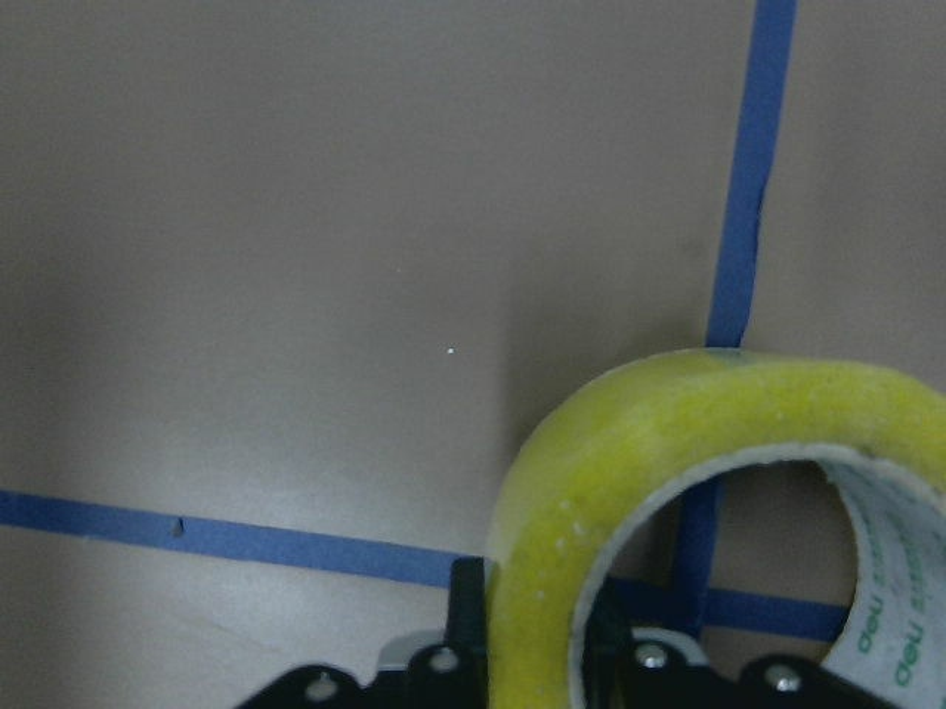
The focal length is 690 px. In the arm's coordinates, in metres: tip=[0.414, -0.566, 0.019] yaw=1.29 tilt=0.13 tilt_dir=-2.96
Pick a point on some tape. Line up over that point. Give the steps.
Tape: pixel (668, 421)
Spot straight below the gripper: (527, 603)
Error right in the picture ~ 0.027 m
Error up in the picture ~ 0.045 m
Picture right, in the arm's axes = (cos(yaw), sin(yaw)) = (cos(1.29), sin(1.29)) = (0.277, 0.961)
Picture up, in the arm's axes = (-sin(yaw), cos(yaw)) = (-0.961, 0.277)
Move = error right * picture right + error up * picture up = 0.027 * (0.277, 0.961) + 0.045 * (-0.961, 0.277) = (-0.036, 0.038) m
Target = tip + move = (0.414, -0.566) + (-0.036, 0.038) = (0.378, -0.528) m
Length of the move = sqrt((-0.036)**2 + 0.038**2) = 0.052 m
Lined up before the move (within 0.02 m)? 0.052 >= 0.02, so no
